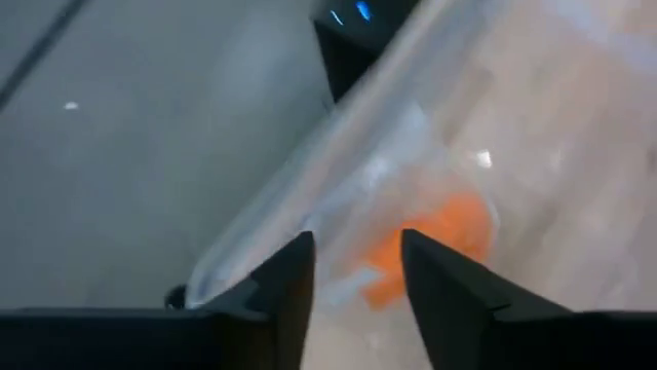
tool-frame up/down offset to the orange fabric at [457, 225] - 8 centimeters down.
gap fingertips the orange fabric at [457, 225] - 21 centimeters.
